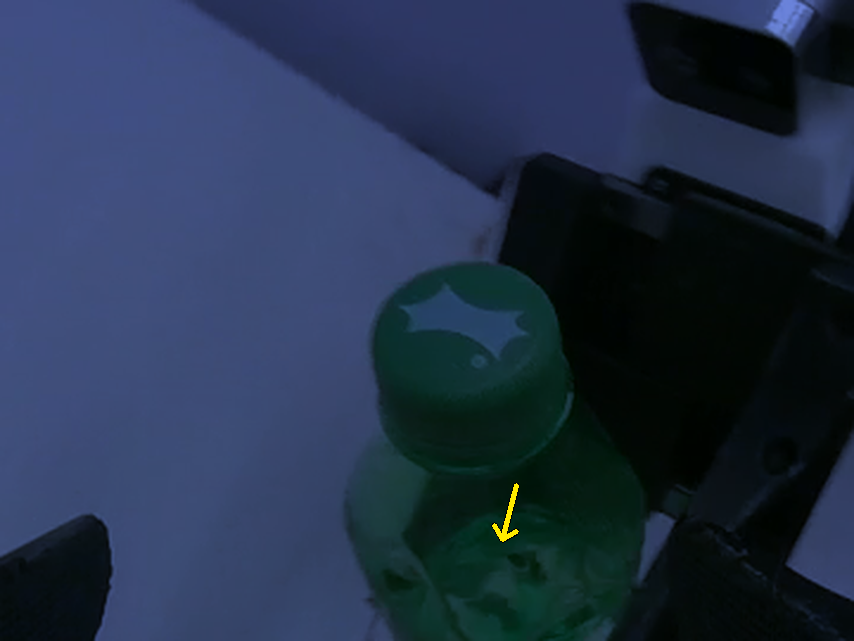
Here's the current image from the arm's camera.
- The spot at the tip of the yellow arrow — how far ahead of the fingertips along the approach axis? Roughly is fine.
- 2 centimeters
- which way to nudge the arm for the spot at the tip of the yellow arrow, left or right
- Right
